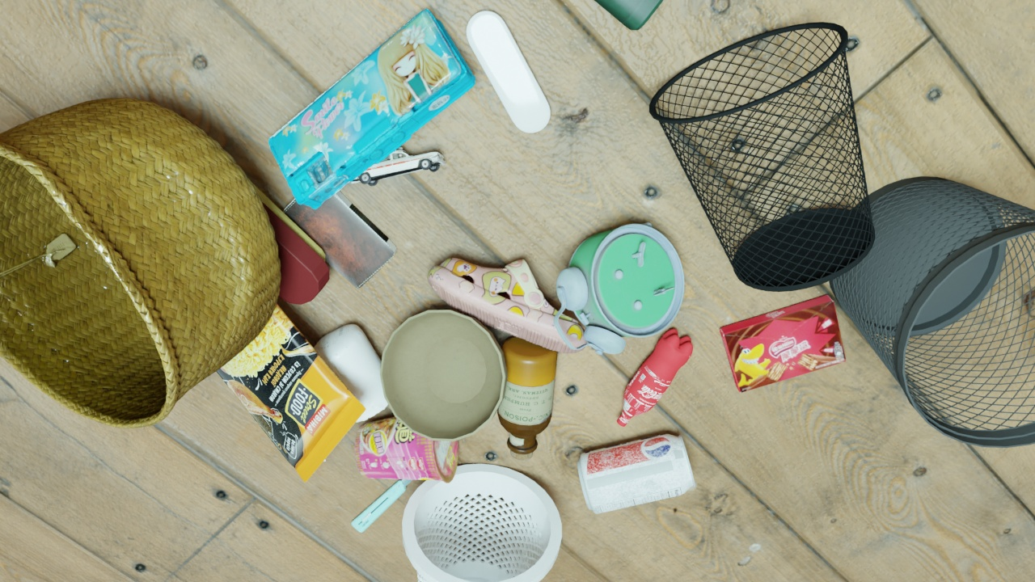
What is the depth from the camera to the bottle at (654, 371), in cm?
91.1
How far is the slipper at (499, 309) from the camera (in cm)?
85.5
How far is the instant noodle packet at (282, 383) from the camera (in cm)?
86.7
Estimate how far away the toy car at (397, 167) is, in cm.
81.2
